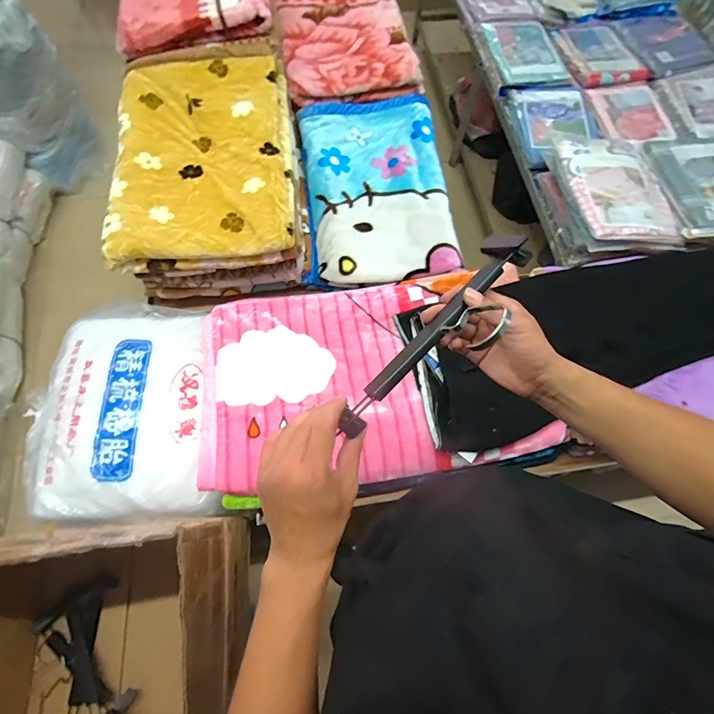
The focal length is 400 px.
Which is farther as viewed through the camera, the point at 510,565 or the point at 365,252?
the point at 365,252

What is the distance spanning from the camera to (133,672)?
3.103ft

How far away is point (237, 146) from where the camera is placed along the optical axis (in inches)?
44.86

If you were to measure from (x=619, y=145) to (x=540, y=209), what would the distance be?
0.980 feet

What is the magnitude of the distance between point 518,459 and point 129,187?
1.230m

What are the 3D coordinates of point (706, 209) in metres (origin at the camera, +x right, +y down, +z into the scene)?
(1.069, -0.450, 1.233)

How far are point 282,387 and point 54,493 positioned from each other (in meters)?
0.614

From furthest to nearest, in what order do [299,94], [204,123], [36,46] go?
1. [36,46]
2. [299,94]
3. [204,123]

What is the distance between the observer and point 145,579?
103.1 centimetres

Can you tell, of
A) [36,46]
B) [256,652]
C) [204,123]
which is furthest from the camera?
[36,46]

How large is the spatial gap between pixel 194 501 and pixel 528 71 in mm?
1930

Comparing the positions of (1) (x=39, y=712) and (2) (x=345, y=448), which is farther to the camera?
(1) (x=39, y=712)

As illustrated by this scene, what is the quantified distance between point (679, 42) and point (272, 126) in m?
1.905

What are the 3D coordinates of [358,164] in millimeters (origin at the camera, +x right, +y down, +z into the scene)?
(4, -663, 1386)

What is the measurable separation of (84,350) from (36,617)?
654mm

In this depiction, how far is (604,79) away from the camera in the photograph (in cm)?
162.9

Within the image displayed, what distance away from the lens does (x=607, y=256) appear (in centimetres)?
126.1

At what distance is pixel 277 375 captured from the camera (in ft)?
3.344

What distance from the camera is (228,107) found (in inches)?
46.24

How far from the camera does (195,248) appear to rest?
1013 mm

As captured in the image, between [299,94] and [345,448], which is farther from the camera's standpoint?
[299,94]

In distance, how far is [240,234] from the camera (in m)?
1.020

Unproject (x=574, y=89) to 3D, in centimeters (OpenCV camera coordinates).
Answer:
(85.7, -105.4, 158.6)
